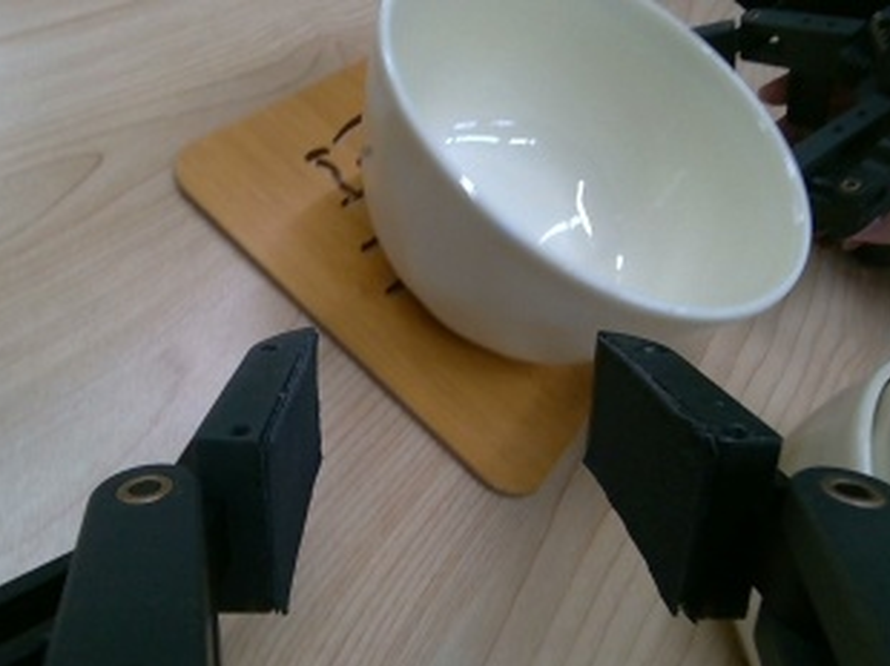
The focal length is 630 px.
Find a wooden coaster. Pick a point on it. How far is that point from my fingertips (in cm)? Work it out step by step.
Where the fingertips would meet: at (455, 386), depth ≈ 11.4 cm
Wooden coaster: at (285, 173), depth ≈ 19.1 cm
Ahead = object depth - fingertip depth = 19.1 - 11.4 = 7.7 cm
Right of the fingertips ≈ -4.5 cm
Down from the fingertips ≈ -6.0 cm
Straight-line distance = √(ahead² + right² + down²) = √(7.7² + (-4.5)² + (-6.0)²) = 10.7 cm
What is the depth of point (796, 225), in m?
0.161
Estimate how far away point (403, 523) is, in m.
0.156
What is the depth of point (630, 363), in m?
0.088
